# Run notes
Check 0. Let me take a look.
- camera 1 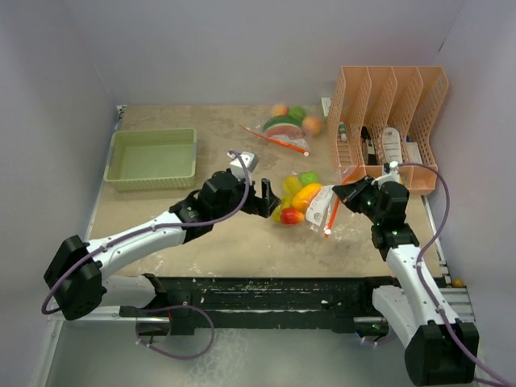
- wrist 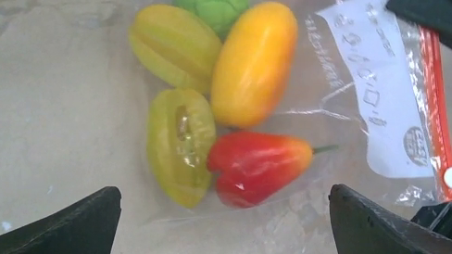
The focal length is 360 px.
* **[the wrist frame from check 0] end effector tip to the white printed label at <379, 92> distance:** 143 millimetres
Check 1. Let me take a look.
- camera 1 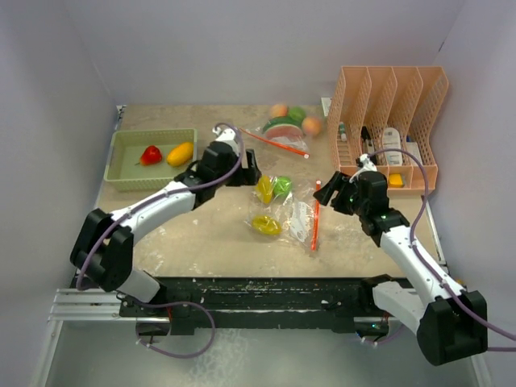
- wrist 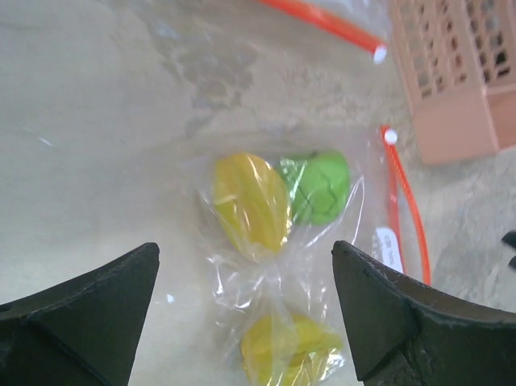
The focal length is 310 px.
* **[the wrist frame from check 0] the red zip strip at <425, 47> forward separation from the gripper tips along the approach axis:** 132 millimetres
